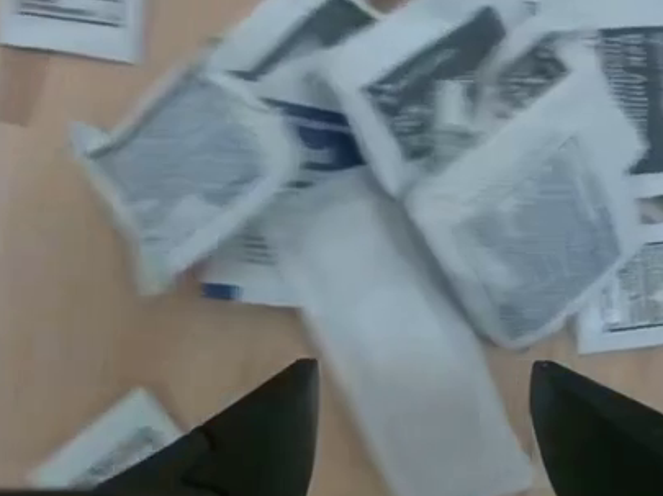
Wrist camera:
Question: Compute the distance from the fingertips to the plain white packet at x=398, y=344. Give it in cm. Return JSON.
Answer: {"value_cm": 2.2}

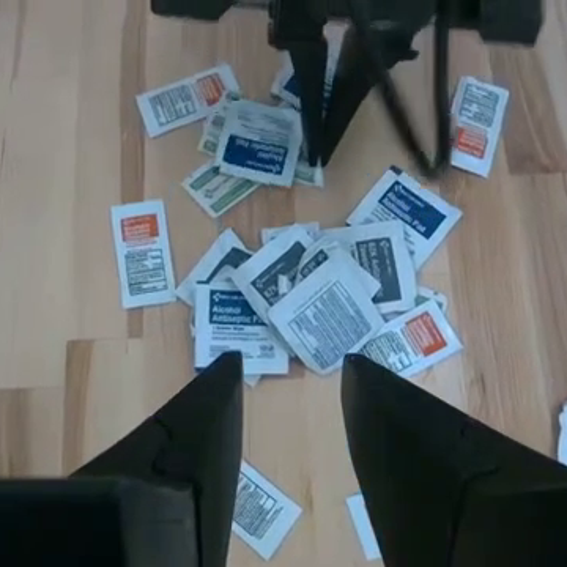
Question: Compute the distance from the fingertips to the orange label at x=424, y=336. Give it in cm. Return JSON.
Answer: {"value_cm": 19.5}

